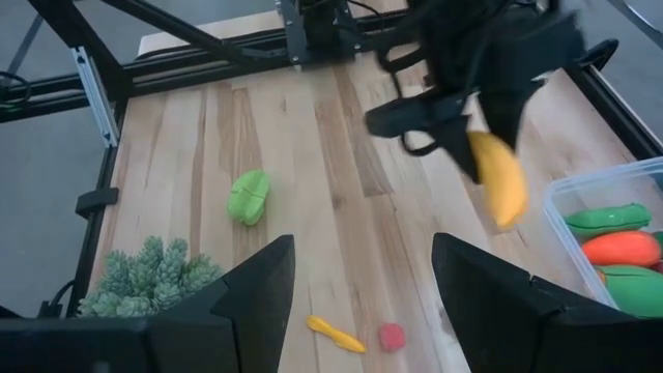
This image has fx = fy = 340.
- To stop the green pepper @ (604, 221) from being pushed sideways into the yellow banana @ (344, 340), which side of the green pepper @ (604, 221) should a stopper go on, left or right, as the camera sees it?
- left
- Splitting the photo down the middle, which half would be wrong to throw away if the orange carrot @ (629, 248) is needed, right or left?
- right
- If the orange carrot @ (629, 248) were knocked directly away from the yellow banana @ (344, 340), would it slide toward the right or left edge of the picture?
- right
